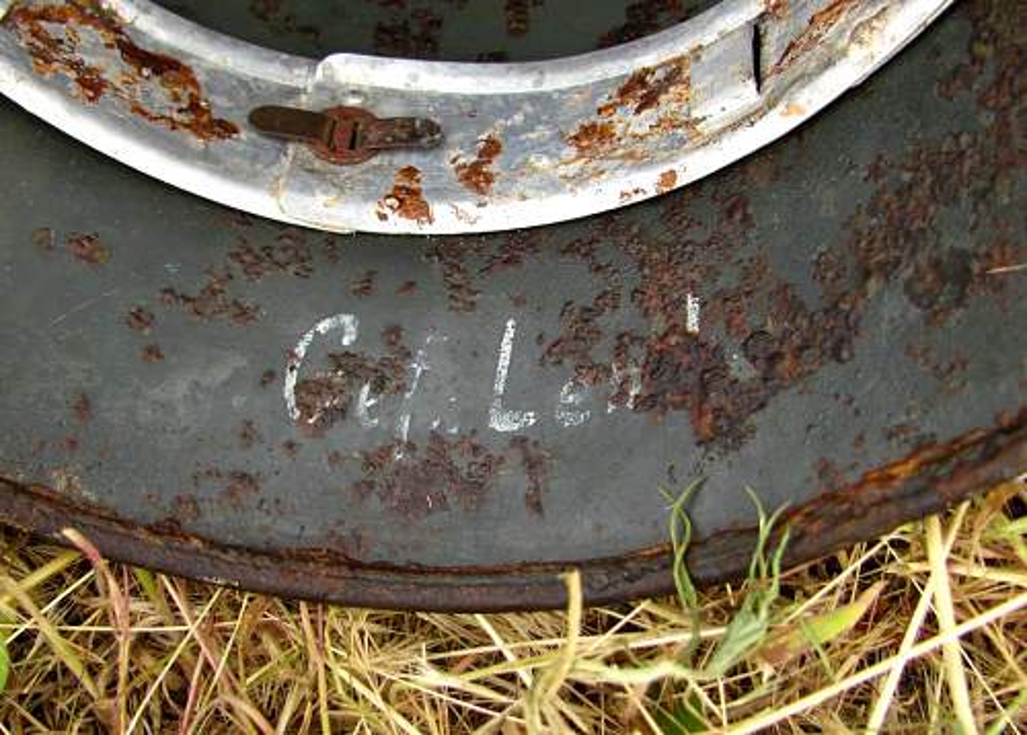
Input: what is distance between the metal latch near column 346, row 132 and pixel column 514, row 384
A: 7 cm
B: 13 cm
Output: A
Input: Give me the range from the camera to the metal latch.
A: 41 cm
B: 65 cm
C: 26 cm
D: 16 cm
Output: A
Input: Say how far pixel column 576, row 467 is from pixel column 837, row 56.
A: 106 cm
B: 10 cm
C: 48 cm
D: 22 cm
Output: B
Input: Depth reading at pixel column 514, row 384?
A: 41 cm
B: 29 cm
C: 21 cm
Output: A
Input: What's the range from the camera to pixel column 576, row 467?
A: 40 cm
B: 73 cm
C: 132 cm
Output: A
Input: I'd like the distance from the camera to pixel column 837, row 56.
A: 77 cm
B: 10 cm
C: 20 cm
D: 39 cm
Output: D
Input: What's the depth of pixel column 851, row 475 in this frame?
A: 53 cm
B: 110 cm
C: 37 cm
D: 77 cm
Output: C
